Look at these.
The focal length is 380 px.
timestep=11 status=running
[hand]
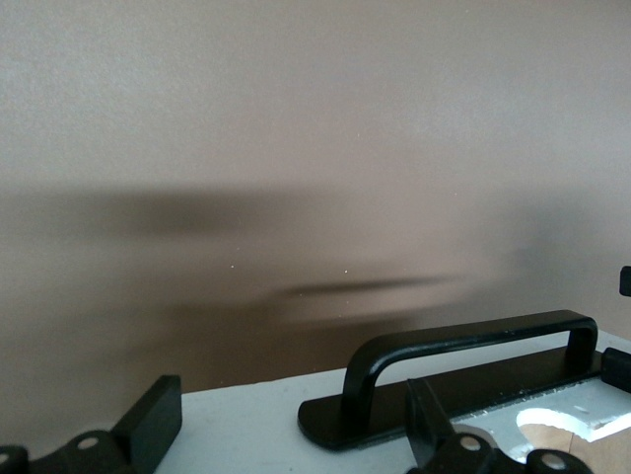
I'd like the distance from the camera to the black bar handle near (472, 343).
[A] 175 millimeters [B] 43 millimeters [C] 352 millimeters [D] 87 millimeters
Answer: [A] 175 millimeters
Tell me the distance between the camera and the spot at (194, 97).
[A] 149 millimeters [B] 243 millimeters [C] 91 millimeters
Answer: [B] 243 millimeters
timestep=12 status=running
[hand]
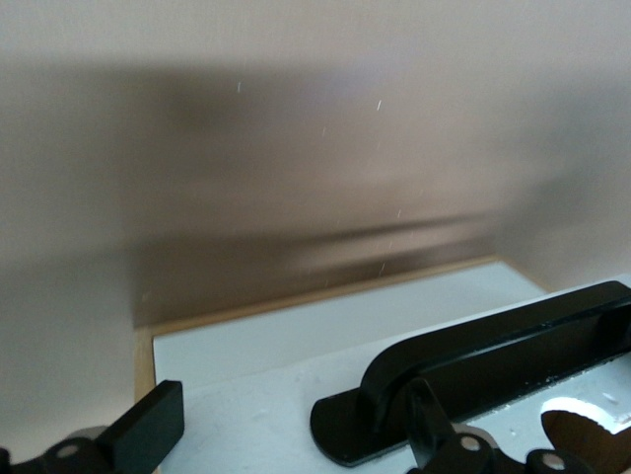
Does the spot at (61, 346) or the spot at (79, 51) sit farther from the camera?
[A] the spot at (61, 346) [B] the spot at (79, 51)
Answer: [A] the spot at (61, 346)
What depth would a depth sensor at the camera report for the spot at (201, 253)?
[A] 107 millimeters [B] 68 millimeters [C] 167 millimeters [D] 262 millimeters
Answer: [D] 262 millimeters
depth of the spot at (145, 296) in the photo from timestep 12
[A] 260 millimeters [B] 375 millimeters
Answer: [A] 260 millimeters
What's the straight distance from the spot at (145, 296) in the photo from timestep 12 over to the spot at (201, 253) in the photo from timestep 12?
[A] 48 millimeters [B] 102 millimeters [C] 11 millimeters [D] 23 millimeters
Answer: [A] 48 millimeters
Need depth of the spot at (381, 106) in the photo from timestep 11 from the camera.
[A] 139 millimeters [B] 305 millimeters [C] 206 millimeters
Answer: [B] 305 millimeters
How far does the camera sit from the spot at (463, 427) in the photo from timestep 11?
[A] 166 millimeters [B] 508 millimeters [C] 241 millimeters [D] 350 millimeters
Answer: [A] 166 millimeters
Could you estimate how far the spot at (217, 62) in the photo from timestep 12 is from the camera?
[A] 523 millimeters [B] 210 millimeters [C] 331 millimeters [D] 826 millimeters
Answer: [B] 210 millimeters
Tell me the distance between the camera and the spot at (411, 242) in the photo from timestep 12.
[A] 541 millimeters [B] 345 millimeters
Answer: [B] 345 millimeters
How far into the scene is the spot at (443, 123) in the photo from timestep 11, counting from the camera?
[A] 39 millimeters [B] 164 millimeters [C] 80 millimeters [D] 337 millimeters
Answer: [D] 337 millimeters
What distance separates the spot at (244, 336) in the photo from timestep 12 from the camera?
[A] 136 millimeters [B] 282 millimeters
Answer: [B] 282 millimeters
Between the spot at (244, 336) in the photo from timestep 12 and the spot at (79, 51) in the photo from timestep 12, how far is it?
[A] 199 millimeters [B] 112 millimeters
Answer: [A] 199 millimeters
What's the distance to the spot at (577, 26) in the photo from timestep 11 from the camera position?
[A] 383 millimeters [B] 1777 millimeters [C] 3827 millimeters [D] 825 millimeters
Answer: [A] 383 millimeters
